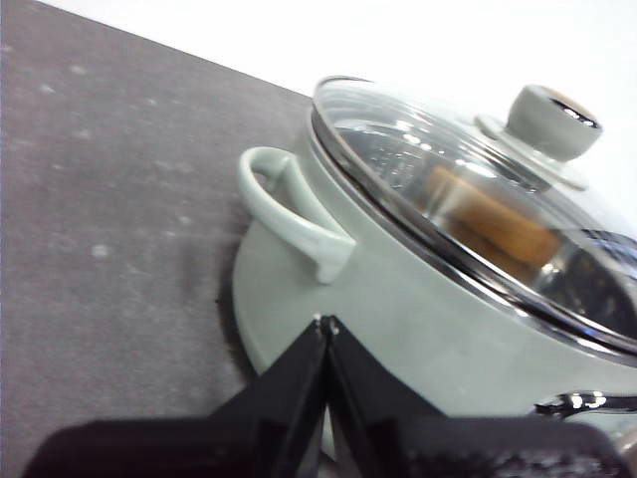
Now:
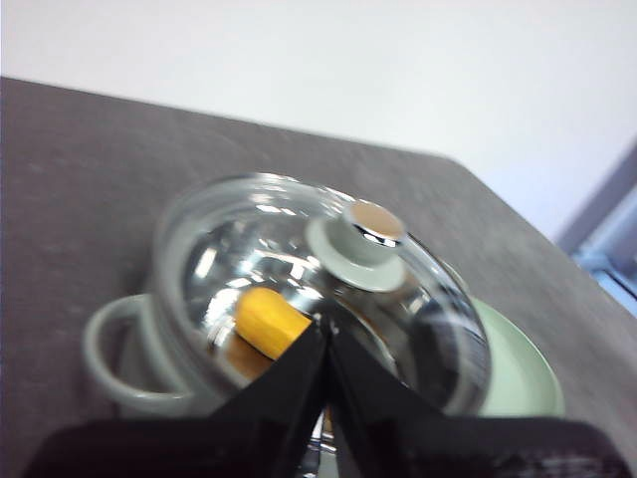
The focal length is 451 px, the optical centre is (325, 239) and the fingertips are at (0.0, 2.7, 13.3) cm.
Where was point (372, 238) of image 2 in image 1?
[572, 114]
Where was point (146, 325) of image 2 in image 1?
[297, 174]
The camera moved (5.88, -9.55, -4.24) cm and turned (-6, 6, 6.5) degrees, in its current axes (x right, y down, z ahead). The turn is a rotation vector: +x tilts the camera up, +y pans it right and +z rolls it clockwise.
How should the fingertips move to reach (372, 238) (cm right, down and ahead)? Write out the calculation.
Same point in image 1: (572, 114)
Lens distortion: small
With the camera's turn undone = (572, 114) rotated by (6, -6, -6.5) degrees = (504, 44)
Shift in y = 44 - 238 = -194 px
Pixels from centre = 44 - 239 = -195 px
Depth = (focal length × move down - pixels from centre × move ahead) / shift = (451 × (-9.55) - (-195) × (-4.24)) / (-194) = (-4307.05 - 826.8) / (-194) = -5133.85 / (-194) = 26.5 cm
Right of the camera = (x - centre x) × depth / focal length = (372 - 325) × 26.5 / 451 = 2.8 cm
Down from the camera = (y - centre y) × depth / focal length = (238 - 239) × 26.5 / 451 = -0.1 cm
Offset = (right, down, depth) - fingertips = (2.8, -0.1, 26.5) - (0.0, 2.7, 13.3) = (2.8, -2.8, 13.2) cm
Between the fingers? no
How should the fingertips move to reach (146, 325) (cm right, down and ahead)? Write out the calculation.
Same point in image 1: (297, 174)
Lens distortion: small
With the camera's turn undone = (297, 174) rotated by (6, -6, -6.5) degrees = (238, 130)
Shift in y = 130 - 325 = -195 px
Pixels from centre = 130 - 239 = -109 px
Depth = (focal length × move down - pixels from centre × move ahead) / shift = (451 × (-9.55) - (-109) × (-4.24)) / (-195) = (-4307.05 - 462.16) / (-195) = -4769.21 / (-195) = 24.5 cm
Right of the camera = (x - centre x) × depth / focal length = (146 - 325) × 24.5 / 451 = -9.7 cm
Down from the camera = (y - centre y) × depth / focal length = (325 - 239) × 24.5 / 451 = 4.7 cm
Offset = (right, down, depth) - fingertips = (-9.7, 4.7, 24.5) - (0.0, 2.7, 13.3) = (-9.7, 2.0, 11.2) cm
Between the fingers? no
